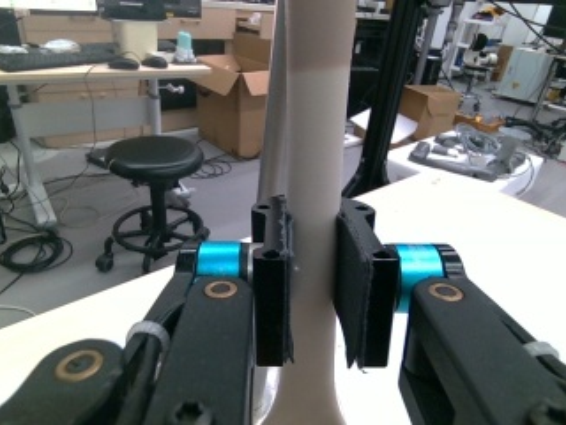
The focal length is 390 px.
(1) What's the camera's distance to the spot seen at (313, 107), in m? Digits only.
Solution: 0.09
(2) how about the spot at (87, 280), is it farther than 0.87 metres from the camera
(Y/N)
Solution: Y.
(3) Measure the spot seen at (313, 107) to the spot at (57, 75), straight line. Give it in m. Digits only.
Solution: 1.46
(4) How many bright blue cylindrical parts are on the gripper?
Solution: There are two bright blue parts on the gripper.
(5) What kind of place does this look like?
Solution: A lab or workshop
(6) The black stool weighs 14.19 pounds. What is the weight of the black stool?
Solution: 14.19 pounds
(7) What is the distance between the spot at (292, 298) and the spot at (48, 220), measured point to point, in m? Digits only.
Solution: 1.67
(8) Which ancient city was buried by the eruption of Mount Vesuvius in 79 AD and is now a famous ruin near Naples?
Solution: The city was Pompeii.
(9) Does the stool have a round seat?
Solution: Yes, it does.
